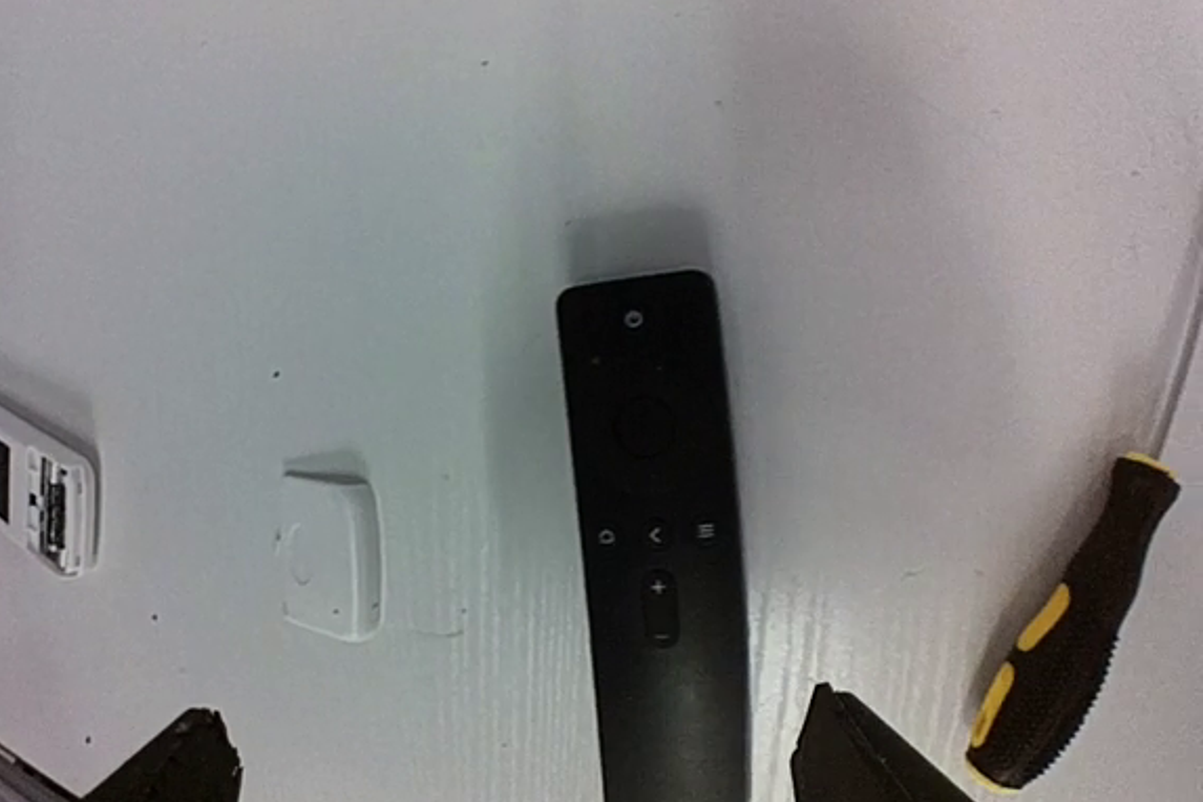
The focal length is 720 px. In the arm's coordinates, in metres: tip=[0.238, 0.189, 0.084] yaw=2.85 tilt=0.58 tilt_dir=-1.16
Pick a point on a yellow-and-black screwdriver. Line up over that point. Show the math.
Yellow-and-black screwdriver: pixel (1046, 685)
Going straight down, the gripper lands at: (641, 595)
Gap right in the image ≈ 0.098 m
Gap up in the image ≈ -0.017 m
Image right, in the arm's axes = (cos(yaw), sin(yaw)) = (cos(2.85), sin(2.85)) = (-0.958, 0.287)
Image up, in the arm's axes = (-sin(yaw), cos(yaw)) = (-0.287, -0.958)
Move = gap right · image right + gap up · image up = 0.098 · (-0.958, 0.287) + (-0.017) · (-0.287, -0.958) = (-0.089, 0.044) m
New position = tip + move = (0.238, 0.189) + (-0.089, 0.044) = (0.149, 0.233) m
Distance to move = √((-0.089)² + 0.044²) = 0.099 m
Lined up before the move (within 0.02 m)? 0.099 ≥ 0.02, so no
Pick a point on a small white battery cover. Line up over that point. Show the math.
Small white battery cover: pixel (328, 549)
Going straight down, the gripper lands at: (641, 595)
Gap right in the image ≈ -0.097 m
Gap up in the image ≈ 0.001 m
Image right, in the arm's axes = (cos(yaw), sin(yaw)) = (cos(2.85), sin(2.85)) = (-0.958, 0.287)
Image up, in the arm's axes = (-sin(yaw), cos(yaw)) = (-0.287, -0.958)
Move = gap right · image right + gap up · image up = -0.097 · (-0.958, 0.287) + 0.001 · (-0.287, -0.958) = (0.093, -0.029) m
New position = tip + move = (0.238, 0.189) + (0.093, -0.029) = (0.331, 0.160) m
Distance to move = √(0.093² + (-0.029)²) = 0.097 m
Lined up before the move (within 0.02 m)? 0.097 ≥ 0.02, so no
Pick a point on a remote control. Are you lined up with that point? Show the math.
Remote control: pixel (641, 339)
Going straight down, the gripper lands at: (641, 595)
Gap right in the image ≈ -0.001 m
Gap up in the image ≈ 0.061 m
Image right, in the arm's axes = (cos(yaw), sin(yaw)) = (cos(2.85), sin(2.85)) = (-0.958, 0.287)
Image up, in the arm's axes = (-sin(yaw), cos(yaw)) = (-0.287, -0.958)
Move = gap right · image right + gap up · image up = -0.001 · (-0.958, 0.287) + 0.061 · (-0.287, -0.958) = (-0.017, -0.059) m
New position = tip + move = (0.238, 0.189) + (-0.017, -0.059) = (0.221, 0.130) m
Distance to move = √((-0.017)² + (-0.059)²) = 0.061 m
Lined up (within 0.02 m)? 0.061 ≥ 0.02, so no
